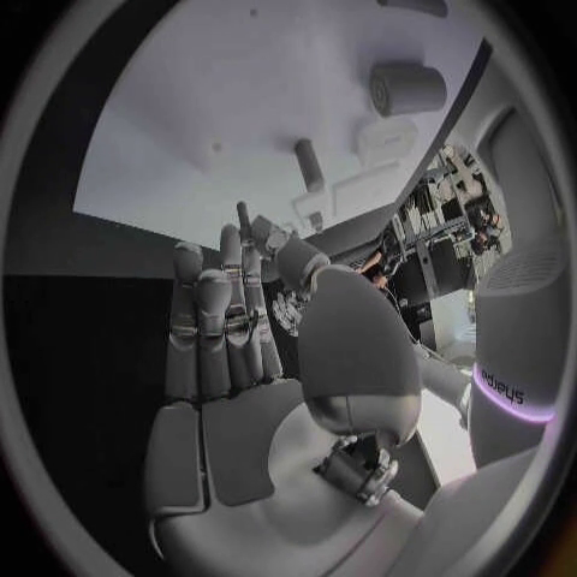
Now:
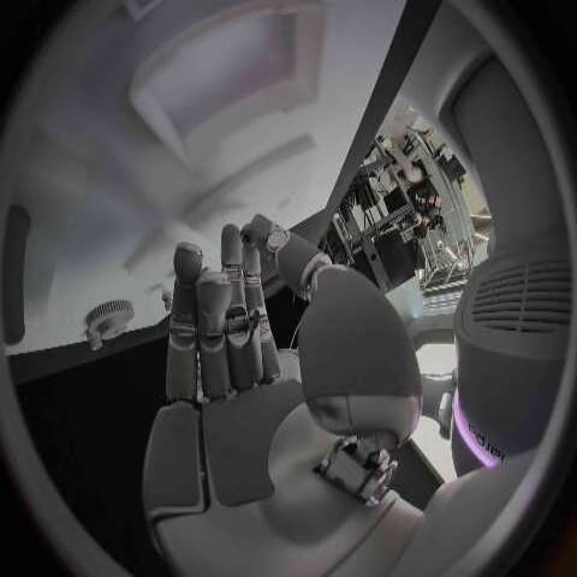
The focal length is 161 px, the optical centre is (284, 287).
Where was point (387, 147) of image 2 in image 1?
[449, 155]
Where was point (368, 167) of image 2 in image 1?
[429, 173]
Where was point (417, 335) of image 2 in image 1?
[456, 359]
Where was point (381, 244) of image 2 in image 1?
[434, 250]
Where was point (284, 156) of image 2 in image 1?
[385, 169]
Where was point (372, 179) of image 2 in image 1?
[431, 185]
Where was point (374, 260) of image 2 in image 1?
[425, 263]
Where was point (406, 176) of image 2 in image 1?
[466, 187]
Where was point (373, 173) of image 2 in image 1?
[433, 179]
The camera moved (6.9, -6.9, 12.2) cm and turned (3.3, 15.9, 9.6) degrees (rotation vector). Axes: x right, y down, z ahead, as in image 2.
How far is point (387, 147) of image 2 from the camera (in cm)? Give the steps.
Match in image 1: (449, 155)
Lens distortion: too large to triangulate
Estimated depth ≈ 169.8 cm
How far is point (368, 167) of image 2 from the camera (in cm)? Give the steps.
Match in image 1: (429, 173)
Lens distortion: too large to triangulate
Estimated depth ≈ 95.6 cm
